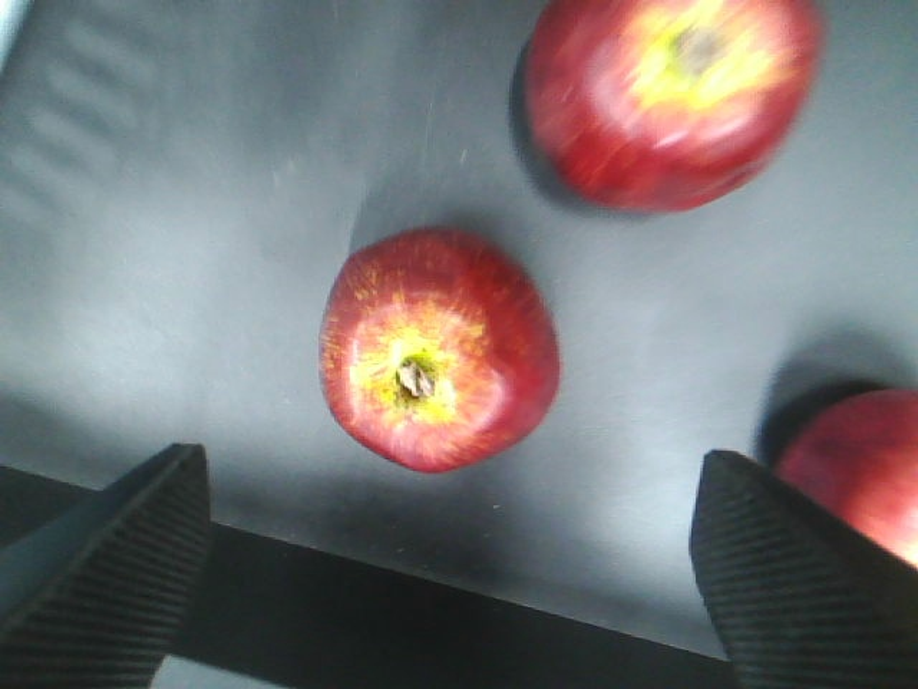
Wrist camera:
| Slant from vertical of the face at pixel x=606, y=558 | 90° |
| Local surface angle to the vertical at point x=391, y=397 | 81° |
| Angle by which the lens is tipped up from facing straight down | 15° |
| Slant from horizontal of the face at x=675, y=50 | 18° |
